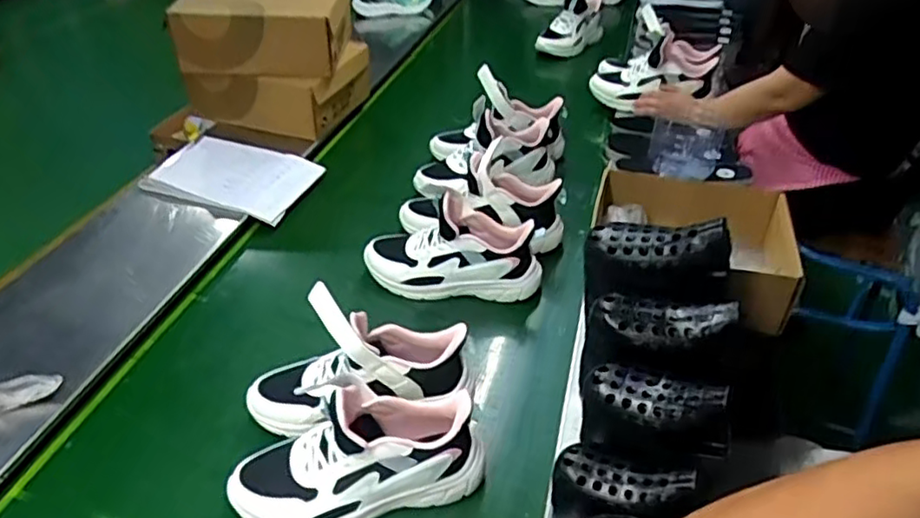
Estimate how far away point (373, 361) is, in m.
0.665
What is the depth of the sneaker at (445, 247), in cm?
93.8
